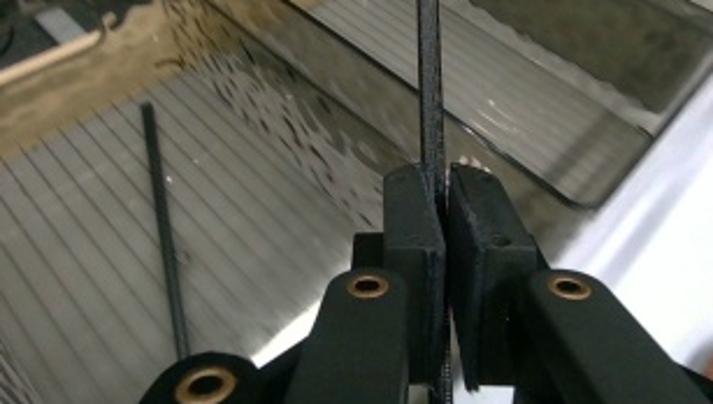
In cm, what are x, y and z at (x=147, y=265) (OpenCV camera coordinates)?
(-9.8, 3.0, 24.7)

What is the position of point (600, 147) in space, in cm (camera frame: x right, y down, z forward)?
(14.9, -3.3, 29.6)

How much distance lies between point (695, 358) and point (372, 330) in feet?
0.780

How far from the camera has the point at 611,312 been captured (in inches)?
2.57

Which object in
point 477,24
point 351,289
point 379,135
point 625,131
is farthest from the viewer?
point 477,24

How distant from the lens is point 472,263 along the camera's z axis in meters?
0.080

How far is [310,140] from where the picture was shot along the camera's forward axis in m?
0.247

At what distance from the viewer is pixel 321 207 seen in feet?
0.873

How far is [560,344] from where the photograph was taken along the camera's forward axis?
6.1 cm

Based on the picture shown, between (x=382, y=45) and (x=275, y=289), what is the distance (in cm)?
18.7

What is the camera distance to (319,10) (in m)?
0.362

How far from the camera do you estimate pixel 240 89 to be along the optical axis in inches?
10.79

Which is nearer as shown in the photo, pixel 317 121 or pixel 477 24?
pixel 317 121

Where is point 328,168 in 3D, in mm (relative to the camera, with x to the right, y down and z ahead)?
(-13, -17, 251)

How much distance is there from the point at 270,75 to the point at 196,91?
9.0 centimetres

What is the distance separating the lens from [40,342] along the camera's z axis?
0.227 m

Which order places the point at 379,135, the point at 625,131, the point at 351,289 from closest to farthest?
1. the point at 351,289
2. the point at 379,135
3. the point at 625,131

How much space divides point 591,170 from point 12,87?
0.320 metres

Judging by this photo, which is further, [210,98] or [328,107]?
[210,98]

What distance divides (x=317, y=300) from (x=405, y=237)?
0.536 feet

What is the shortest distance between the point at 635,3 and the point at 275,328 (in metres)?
0.257

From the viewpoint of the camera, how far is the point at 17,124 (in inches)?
11.00
